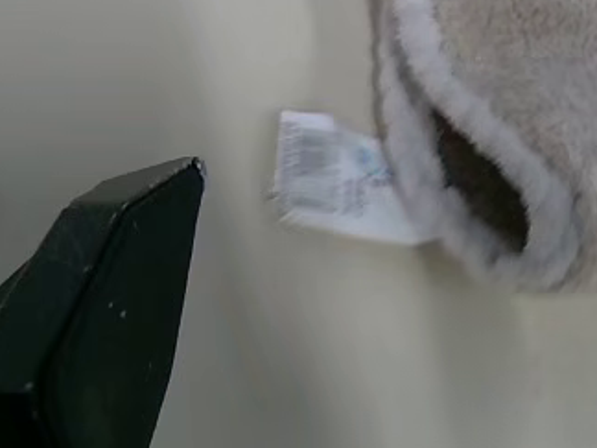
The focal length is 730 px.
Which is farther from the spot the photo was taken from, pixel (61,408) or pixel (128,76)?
Pixel (128,76)
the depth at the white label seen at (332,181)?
143 millimeters
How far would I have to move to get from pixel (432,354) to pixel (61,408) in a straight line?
87 millimeters
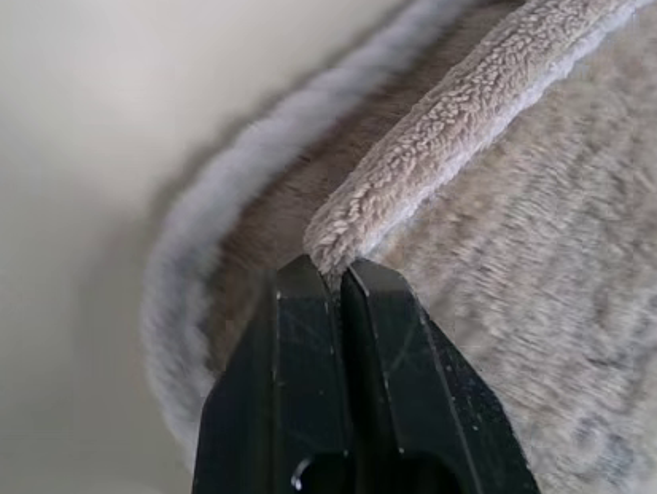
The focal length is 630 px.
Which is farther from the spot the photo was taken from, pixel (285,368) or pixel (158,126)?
Pixel (158,126)
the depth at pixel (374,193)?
95 millimeters
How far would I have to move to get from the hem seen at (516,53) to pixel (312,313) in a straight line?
60 millimeters
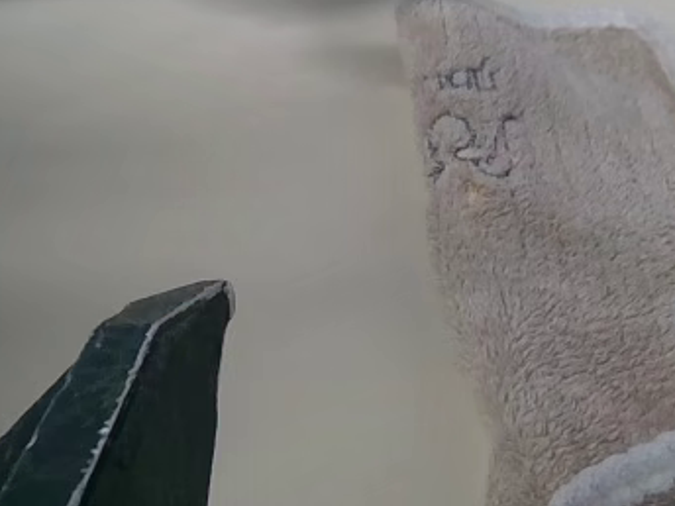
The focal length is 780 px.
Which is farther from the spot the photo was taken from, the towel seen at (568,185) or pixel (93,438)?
The towel seen at (568,185)
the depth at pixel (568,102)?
268 millimeters
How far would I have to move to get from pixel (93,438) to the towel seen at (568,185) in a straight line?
207 millimeters
